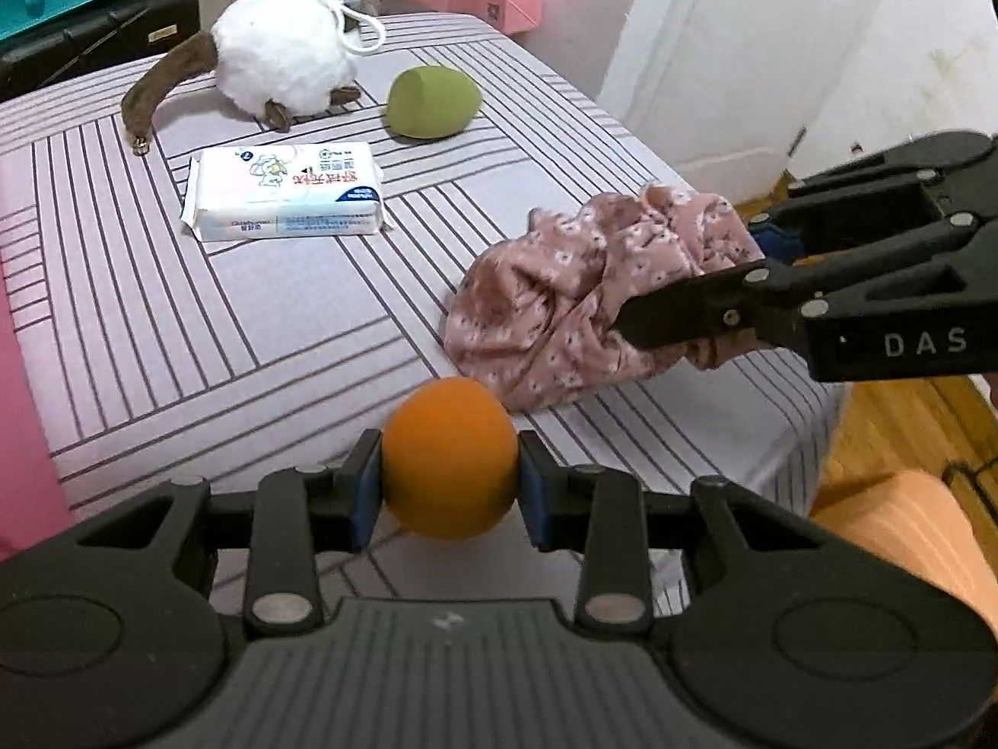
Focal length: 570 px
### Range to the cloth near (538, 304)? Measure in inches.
7.2

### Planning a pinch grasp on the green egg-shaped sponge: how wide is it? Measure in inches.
1.9

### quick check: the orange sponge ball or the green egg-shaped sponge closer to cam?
orange sponge ball

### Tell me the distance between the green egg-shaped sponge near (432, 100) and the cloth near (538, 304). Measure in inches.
5.6

